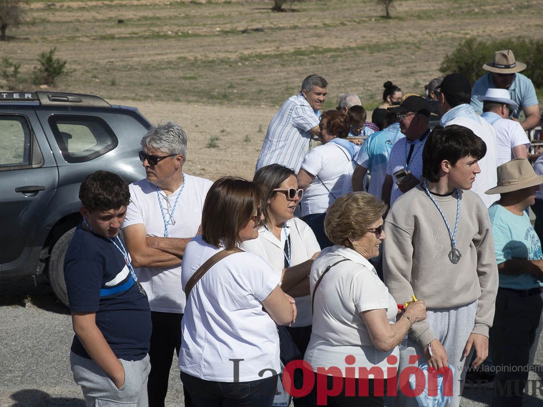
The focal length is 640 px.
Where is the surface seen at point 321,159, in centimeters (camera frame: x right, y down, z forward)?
(44, -39, 567)

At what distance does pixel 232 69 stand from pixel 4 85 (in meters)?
11.7

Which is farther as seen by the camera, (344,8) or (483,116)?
(344,8)

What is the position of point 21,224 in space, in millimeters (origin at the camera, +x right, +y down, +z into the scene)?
(-2286, 193, 5936)

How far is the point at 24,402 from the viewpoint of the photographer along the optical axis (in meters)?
4.41

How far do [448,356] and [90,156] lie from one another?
4.02 meters

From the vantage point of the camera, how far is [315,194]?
5752 mm

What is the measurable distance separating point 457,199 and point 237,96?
22.8 meters

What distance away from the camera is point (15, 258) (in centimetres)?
600

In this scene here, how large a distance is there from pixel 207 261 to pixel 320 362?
76 centimetres

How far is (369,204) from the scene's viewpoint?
10.2ft

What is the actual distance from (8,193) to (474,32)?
42976 millimetres

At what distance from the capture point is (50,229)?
19.7 ft

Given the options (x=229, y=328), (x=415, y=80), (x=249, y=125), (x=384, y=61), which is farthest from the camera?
(x=384, y=61)

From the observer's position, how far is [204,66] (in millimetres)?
32503

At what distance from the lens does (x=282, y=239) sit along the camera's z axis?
3564 mm

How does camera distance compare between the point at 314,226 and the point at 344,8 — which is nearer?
the point at 314,226

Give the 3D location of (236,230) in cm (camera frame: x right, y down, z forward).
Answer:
(-16, 12, 287)

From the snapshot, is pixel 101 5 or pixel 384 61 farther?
pixel 101 5

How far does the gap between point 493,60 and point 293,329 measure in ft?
15.9

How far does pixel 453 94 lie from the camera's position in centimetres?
501

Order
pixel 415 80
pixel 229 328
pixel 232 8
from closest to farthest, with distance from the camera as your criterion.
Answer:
pixel 229 328, pixel 415 80, pixel 232 8

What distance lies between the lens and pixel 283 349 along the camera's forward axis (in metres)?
3.26
